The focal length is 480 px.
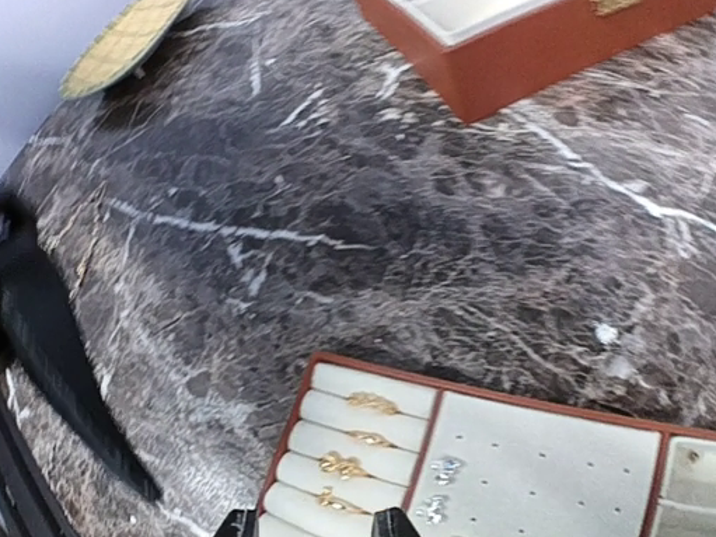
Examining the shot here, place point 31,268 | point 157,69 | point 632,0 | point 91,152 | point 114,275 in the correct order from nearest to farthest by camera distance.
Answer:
point 31,268 < point 632,0 < point 114,275 < point 91,152 < point 157,69

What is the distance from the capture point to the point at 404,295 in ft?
0.772

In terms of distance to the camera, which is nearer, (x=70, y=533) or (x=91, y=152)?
(x=70, y=533)

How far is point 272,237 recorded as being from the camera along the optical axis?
0.281 meters

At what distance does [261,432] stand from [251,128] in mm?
220

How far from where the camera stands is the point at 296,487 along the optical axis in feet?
0.599

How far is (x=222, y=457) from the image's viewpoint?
0.224 m

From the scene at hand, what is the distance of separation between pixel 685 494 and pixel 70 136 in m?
0.597

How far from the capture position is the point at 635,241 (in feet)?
0.677

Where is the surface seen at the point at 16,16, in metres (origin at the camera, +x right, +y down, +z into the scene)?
(-0.449, -0.348, 0.469)

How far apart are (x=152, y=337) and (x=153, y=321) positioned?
11mm

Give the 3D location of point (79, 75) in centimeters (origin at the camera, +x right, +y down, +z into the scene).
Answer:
(-32.5, -23.5, 47.2)

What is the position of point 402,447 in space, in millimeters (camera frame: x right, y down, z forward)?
(18, 69, 178)

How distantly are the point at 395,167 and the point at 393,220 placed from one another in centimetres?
3.7

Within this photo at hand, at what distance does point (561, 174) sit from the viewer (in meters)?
0.237

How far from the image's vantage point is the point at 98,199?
1.222 ft

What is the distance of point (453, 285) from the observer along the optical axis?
0.229 meters

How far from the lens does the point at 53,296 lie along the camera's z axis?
113mm

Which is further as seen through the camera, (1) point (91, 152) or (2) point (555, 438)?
(1) point (91, 152)

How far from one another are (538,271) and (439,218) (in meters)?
0.060

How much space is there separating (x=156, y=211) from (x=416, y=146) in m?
0.195

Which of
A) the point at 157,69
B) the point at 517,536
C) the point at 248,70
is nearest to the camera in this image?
the point at 517,536

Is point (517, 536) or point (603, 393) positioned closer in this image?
point (517, 536)
